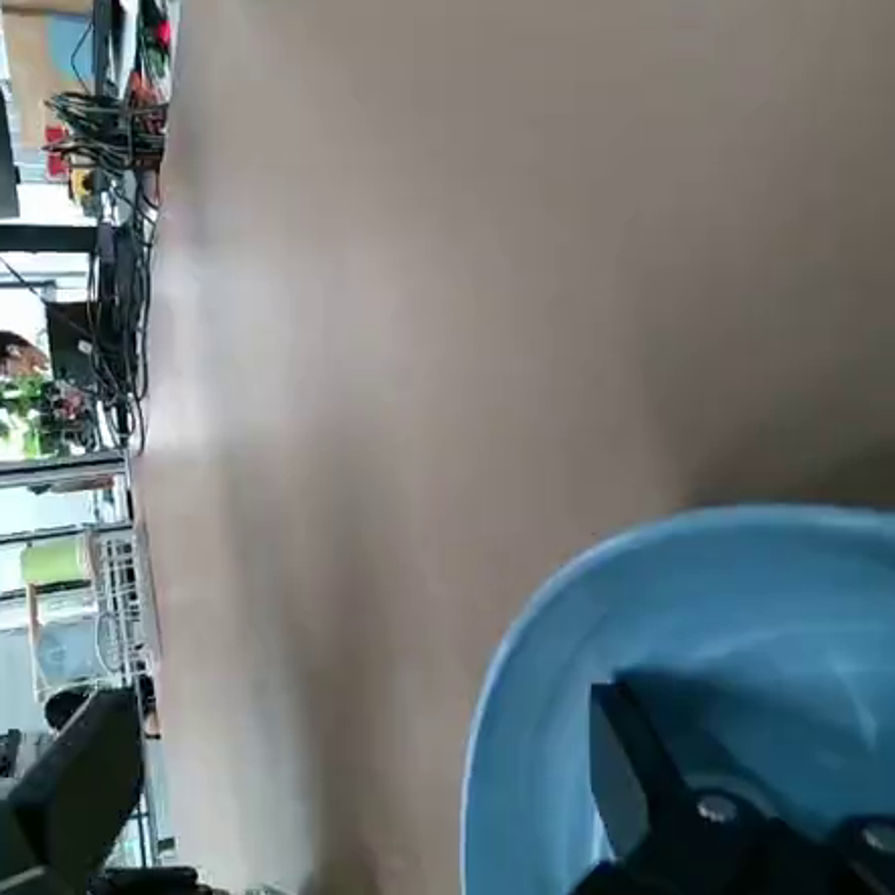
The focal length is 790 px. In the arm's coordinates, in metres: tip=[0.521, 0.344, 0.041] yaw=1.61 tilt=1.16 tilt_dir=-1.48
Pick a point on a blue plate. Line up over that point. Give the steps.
Blue plate: pixel (829, 663)
Spot straight below the gripper: (577, 653)
Error right in the picture ≈ 0.064 m
Error up in the picture ≈ 0.027 m
Picture right, in the arm's axes = (cos(yaw), sin(yaw)) = (cos(1.61), sin(1.61)) = (-0.039, 0.999)
Picture up, in the arm's axes = (-sin(yaw), cos(yaw)) = (-0.999, -0.039)
Move = error right · picture right + error up · picture up = 0.064 · (-0.039, 0.999) + 0.027 · (-0.999, -0.039) = (-0.029, 0.063) m
Target = tip + move = (0.521, 0.344) + (-0.029, 0.063) = (0.492, 0.407) m
Length of the move = √((-0.029)² + 0.063²) = 0.069 m
Lined up before the move (within 0.02 m)? 0.069 ≥ 0.02, so no
